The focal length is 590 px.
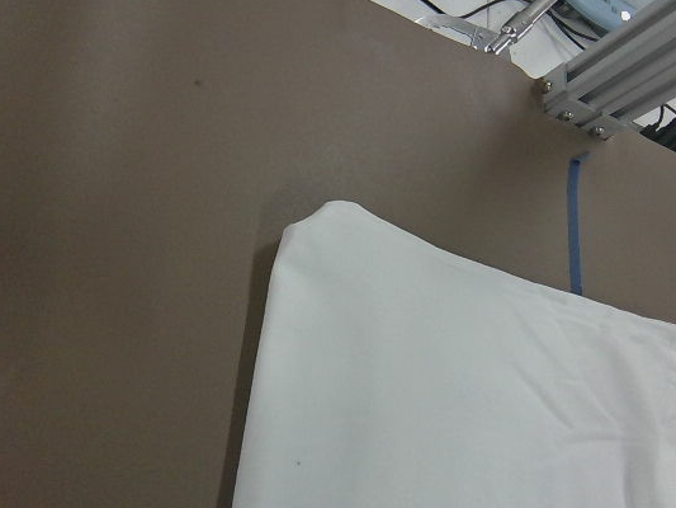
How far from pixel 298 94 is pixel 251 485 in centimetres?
21.5

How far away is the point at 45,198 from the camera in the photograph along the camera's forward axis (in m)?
0.262

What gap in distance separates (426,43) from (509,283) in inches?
6.90

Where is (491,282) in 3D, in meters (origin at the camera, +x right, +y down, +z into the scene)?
(0.095, 0.018, 0.373)

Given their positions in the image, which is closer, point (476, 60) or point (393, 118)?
point (393, 118)

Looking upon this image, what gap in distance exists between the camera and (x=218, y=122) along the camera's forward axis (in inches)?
12.46

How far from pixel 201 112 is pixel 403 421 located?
0.196 meters

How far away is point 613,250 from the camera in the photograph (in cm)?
43.8

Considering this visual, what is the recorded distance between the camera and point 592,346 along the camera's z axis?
0.398 metres

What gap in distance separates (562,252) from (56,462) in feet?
1.089

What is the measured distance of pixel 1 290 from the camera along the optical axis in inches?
9.58

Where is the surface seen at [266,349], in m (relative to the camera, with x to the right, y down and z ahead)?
(-0.035, 0.047, 0.289)

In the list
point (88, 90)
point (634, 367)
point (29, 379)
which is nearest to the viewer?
point (29, 379)

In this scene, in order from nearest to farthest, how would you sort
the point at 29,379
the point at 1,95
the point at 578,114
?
the point at 29,379
the point at 1,95
the point at 578,114

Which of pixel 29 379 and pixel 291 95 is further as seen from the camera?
pixel 291 95

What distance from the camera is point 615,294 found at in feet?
1.394

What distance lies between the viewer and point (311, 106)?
349 mm

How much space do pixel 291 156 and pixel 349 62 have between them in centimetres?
8.5

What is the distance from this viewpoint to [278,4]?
0.361 m

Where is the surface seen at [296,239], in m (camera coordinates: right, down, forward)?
(-0.022, -0.008, 0.315)

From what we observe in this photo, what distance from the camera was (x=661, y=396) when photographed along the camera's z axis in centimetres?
41.4

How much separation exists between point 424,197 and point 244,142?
0.390 feet

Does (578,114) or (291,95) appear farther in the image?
(578,114)
